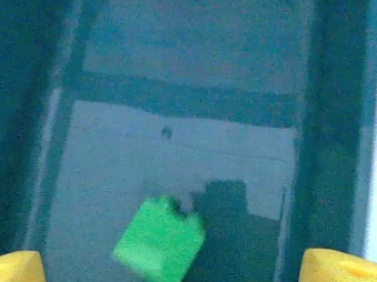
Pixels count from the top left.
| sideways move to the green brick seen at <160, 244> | 3 mm to the left. |
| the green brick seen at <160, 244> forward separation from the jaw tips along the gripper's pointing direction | 76 mm. |
